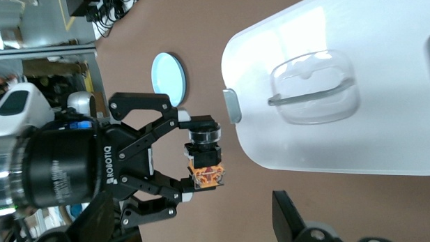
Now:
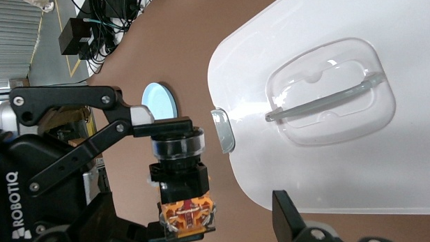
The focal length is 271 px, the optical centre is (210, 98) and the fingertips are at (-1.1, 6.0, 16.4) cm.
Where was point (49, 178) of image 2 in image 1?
[130, 151]
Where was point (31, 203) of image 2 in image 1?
[118, 164]
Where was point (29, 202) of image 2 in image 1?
[116, 163]
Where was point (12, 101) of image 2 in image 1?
[109, 105]
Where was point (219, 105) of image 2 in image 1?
[230, 86]
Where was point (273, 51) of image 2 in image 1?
[277, 50]
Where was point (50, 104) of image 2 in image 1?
[131, 108]
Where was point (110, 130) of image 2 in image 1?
[166, 124]
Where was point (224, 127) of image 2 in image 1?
[233, 104]
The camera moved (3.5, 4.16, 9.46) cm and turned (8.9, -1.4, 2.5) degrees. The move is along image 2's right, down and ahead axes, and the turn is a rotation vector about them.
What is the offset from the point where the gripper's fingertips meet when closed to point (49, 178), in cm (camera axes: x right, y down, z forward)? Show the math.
Same point in image 1: (130, 151)
Lens distortion: small
With the camera's turn undone = (130, 151) rotated by (-8.9, 1.4, -2.5) degrees = (137, 199)
Parallax in x = 137 - 49 = 88 px
Pixels from centre = 137 - 210 = -73 px
Depth = (focal length × move right - pixels from centre × move ahead) / parallax = (271 × 3.5 - (-73) × 9.46) / 88 = (948.5 - (-690.58)) / 88 = 1639.08 / 88 = 18.6 cm
Right of the camera ≈ -11.2 cm
Down from the camera ≈ 5.6 cm
Offset = (right, down, depth) - fingertips = (-11.2, 5.6, 18.6) - (-1.1, 6.0, 16.4) = (-10.1, -0.4, 2.2) cm
Between the fingers? no
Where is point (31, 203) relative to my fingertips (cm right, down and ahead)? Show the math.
Same point in image 1: (118, 164)
Lens distortion: small
With the camera's turn undone = (118, 164) rotated by (-8.9, 1.4, -2.5) degrees = (125, 214)
Parallax in x = 125 - 31 = 94 px
Pixels from centre = 125 - 210 = -85 px
Depth = (focal length × move right - pixels from centre × move ahead) / parallax = (271 × 3.5 - (-85) × 9.46) / 94 = (948.5 - (-804.1)) / 94 = 1752.6 / 94 = 18.6 cm
Right of the camera ≈ -12.5 cm
Down from the camera ≈ 7.4 cm
Offset = (right, down, depth) - fingertips = (-12.5, 7.4, 18.6) - (-1.1, 6.0, 16.4) = (-11.4, 1.4, 2.2) cm
Between the fingers? no
